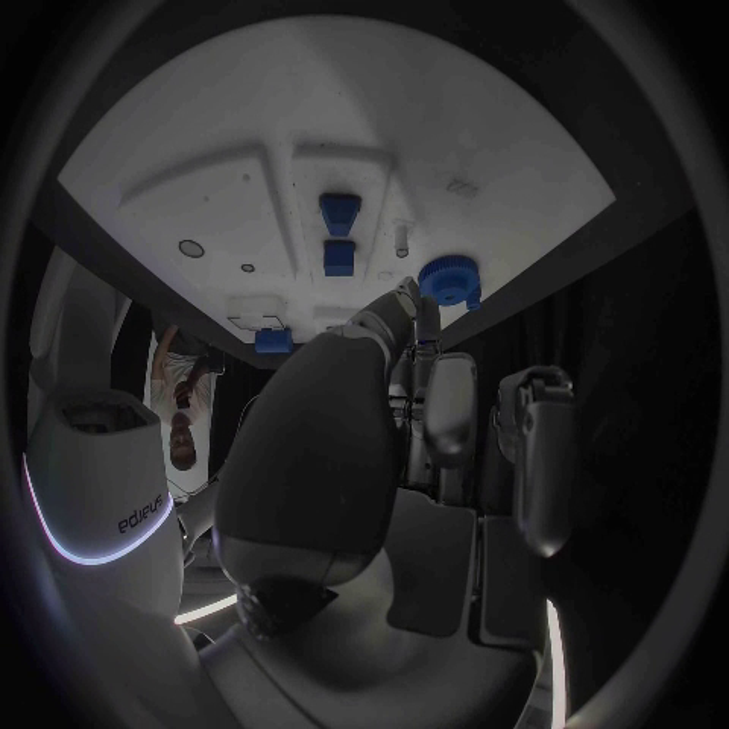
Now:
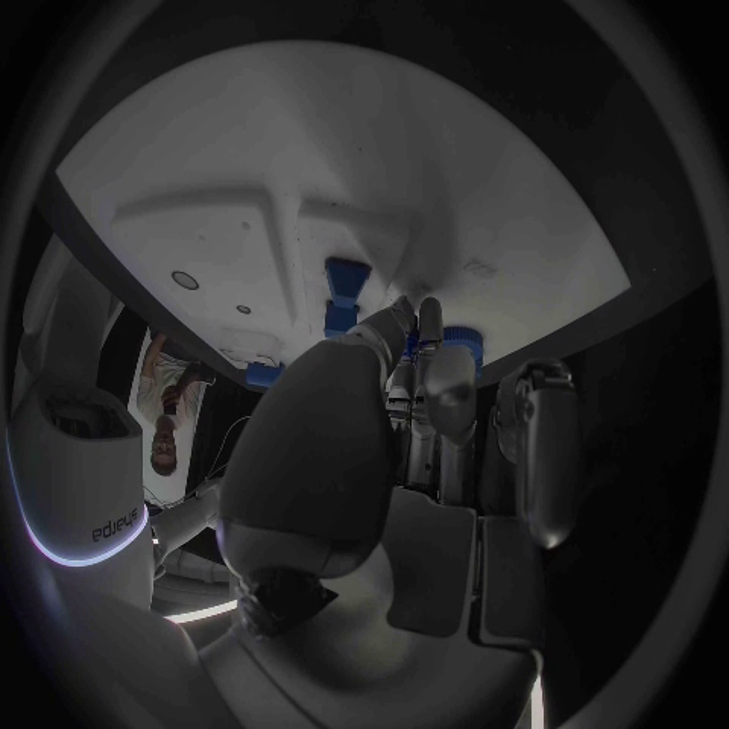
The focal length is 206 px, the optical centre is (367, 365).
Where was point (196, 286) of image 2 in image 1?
[202, 252]
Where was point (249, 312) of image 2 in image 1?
[253, 269]
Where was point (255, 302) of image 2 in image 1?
[258, 259]
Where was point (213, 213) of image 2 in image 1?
[216, 172]
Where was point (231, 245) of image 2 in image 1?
[233, 200]
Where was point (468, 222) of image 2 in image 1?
[445, 144]
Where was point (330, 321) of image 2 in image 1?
[328, 261]
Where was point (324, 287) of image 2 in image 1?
[320, 226]
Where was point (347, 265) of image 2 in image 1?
[339, 198]
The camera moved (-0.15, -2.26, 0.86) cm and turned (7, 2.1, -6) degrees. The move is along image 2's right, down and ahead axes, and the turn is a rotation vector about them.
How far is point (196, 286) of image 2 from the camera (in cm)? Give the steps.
In image 1: (202, 252)
Lens distortion: too large to triangulate
Depth ≈ 11.8 cm
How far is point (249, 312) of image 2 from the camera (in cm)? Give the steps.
In image 1: (253, 269)
Lens distortion: too large to triangulate
Depth ≈ 15.1 cm
